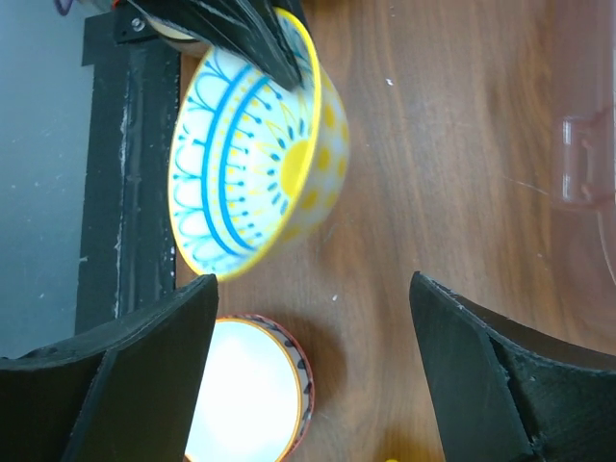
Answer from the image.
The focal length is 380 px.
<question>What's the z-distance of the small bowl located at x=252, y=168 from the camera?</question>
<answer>approx. 0.223 meters</answer>
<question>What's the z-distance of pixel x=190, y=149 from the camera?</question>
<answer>approx. 0.214 meters</answer>
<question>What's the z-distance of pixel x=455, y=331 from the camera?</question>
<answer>approx. 0.101 meters</answer>
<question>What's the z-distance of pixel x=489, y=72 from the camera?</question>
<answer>approx. 0.346 meters</answer>
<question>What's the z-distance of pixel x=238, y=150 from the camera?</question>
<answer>approx. 0.223 meters</answer>
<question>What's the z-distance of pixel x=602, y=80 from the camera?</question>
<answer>approx. 0.178 meters</answer>
